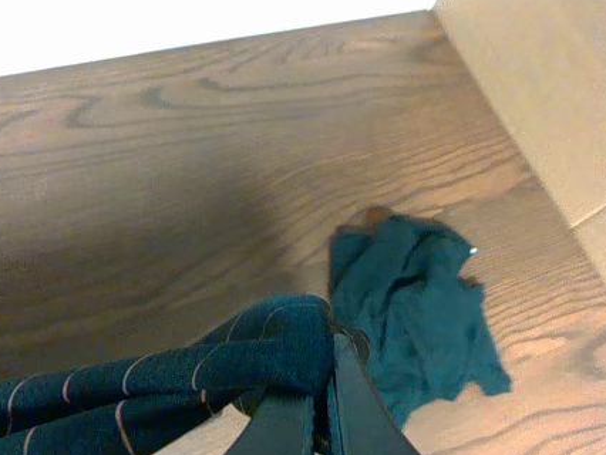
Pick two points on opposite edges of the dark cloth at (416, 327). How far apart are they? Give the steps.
Real size ≈ 18.6 cm
Edges: (386, 221), (437, 397)
Size in pixels = √((437 - 386)² + (397 - 221)²) = 183 px
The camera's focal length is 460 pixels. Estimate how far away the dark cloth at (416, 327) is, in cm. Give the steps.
Distance from the camera = focal length · real size / size in pixels = 460 · 18.6 / 183 = 46.8 cm
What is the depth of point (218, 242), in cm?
51.5
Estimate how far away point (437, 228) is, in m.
0.532
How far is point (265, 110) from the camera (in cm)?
60.4
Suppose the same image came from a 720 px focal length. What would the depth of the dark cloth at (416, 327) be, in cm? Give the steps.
Distance from the camera = focal length · real size / size in pixels = 720 · 18.6 / 183 = 73.2 cm
